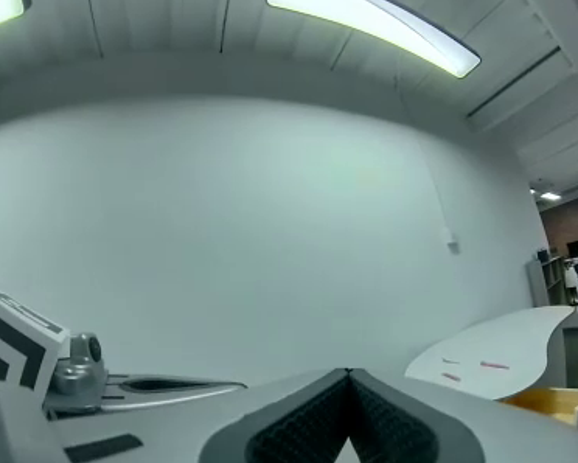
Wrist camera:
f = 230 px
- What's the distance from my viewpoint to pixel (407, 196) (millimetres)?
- Roughly 1233 mm.
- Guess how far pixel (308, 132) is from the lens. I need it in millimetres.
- Depth: 1191 mm.
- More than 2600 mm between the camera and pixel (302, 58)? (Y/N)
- N
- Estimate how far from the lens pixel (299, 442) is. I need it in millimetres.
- It's roughly 69 mm from the lens.
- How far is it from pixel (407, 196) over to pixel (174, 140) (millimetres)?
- Around 1206 mm.
